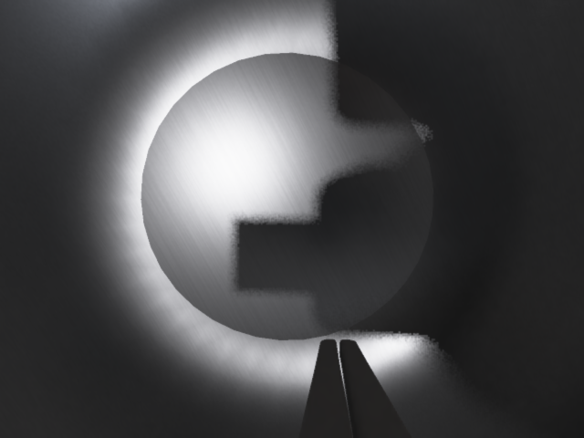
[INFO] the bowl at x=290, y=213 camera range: 126 millimeters.
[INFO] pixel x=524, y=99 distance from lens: 109 millimeters.
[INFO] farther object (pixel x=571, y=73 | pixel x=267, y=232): Pixel x=267, y=232.
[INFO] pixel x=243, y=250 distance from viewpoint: 129 millimeters.
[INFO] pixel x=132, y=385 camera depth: 129 millimeters.
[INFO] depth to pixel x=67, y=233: 124 millimeters.
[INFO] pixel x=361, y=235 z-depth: 127 millimeters.
